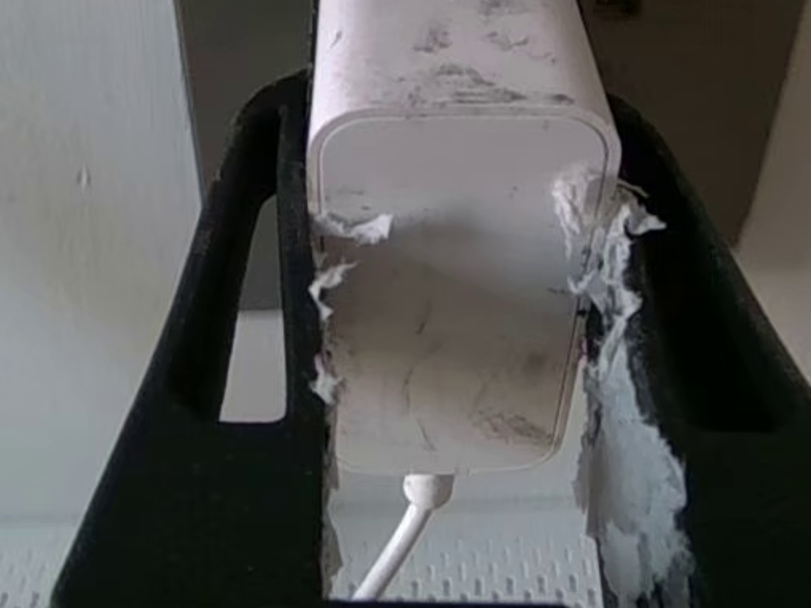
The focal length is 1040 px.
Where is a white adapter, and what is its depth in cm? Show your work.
Pixel: (459, 118)
Opposite edges: (308, 182), (612, 182)
Size in pixels = 612 - 308 = 304 px
True size: about 2.9 cm
Distance from the camera = focal length * true size / size in pixels = 1040 * 2.9 / 304 = 9.9 cm
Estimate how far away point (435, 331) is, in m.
0.11
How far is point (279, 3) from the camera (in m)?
0.14
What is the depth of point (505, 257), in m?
0.10
